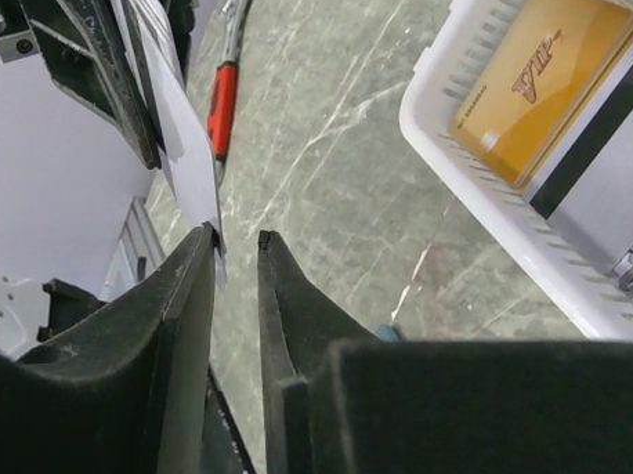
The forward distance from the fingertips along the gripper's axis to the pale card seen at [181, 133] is 3.6 cm.
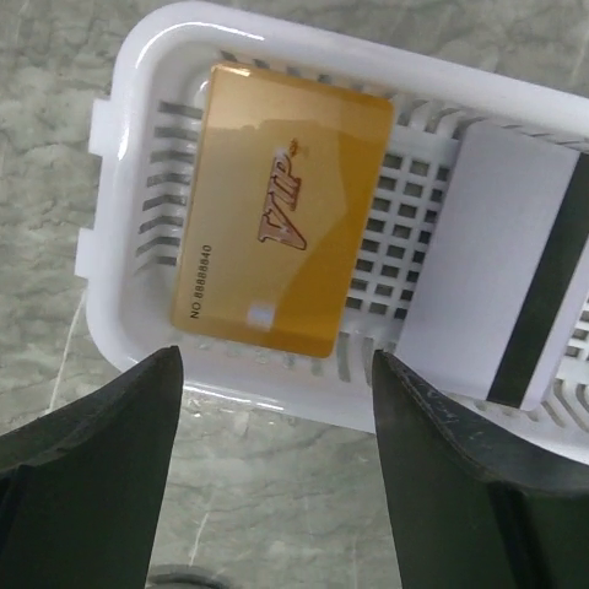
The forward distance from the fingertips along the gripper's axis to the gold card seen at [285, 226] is 4.4 cm.
